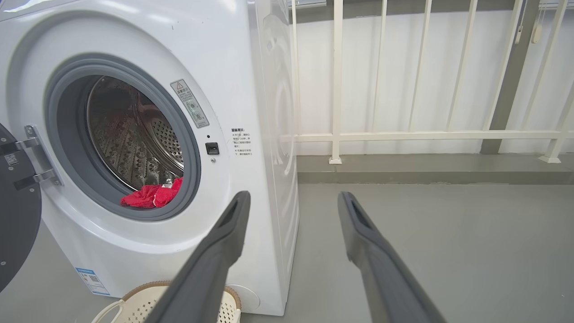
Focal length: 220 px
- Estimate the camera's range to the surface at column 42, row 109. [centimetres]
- 42.3 centimetres
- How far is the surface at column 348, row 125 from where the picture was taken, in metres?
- 1.310 metres
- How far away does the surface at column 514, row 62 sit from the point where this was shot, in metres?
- 1.065 metres
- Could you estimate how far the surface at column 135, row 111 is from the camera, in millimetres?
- 772 millimetres
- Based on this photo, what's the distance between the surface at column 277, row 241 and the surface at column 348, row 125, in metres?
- 0.999 metres
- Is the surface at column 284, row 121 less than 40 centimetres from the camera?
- no
